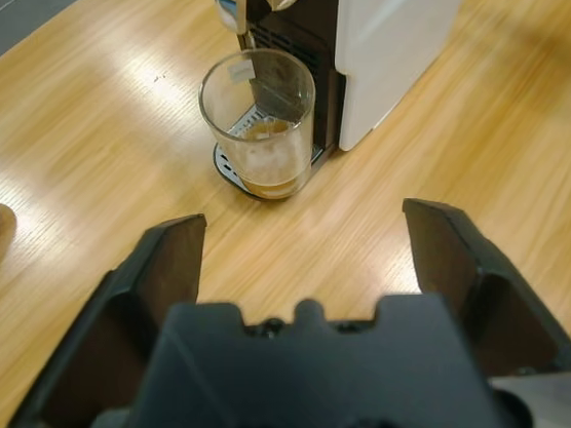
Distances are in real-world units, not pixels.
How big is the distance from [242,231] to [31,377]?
0.202 meters

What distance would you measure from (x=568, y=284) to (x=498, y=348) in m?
0.240

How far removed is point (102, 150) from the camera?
1.054ft

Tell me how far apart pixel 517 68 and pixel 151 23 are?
42.1cm

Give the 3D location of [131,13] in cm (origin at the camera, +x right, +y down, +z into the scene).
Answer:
(-18.9, -24.6, 40.2)

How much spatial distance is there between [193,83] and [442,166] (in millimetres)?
272

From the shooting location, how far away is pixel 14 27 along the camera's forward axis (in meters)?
1.663

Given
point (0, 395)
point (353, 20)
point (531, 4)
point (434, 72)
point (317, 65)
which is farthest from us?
point (531, 4)

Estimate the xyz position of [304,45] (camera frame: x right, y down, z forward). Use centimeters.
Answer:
(1.2, -10.3, 19.6)

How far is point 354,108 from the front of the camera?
0.791 ft

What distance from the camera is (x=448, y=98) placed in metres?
0.317

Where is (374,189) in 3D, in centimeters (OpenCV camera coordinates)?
(8.2, -2.3, 28.1)

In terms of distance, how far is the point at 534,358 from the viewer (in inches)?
2.38

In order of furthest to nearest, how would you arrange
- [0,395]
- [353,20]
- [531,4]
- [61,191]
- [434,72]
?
[531,4]
[434,72]
[61,191]
[0,395]
[353,20]

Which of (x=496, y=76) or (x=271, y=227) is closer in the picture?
(x=271, y=227)

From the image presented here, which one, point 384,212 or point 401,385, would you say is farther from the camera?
point 384,212

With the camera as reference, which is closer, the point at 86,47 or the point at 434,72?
the point at 434,72

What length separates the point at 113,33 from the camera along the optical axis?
0.390m

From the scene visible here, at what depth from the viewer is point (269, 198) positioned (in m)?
0.266

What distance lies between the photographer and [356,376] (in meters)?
0.044

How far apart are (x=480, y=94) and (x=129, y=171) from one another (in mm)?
361

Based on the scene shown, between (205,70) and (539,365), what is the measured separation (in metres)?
0.379

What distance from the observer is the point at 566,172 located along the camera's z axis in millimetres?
272
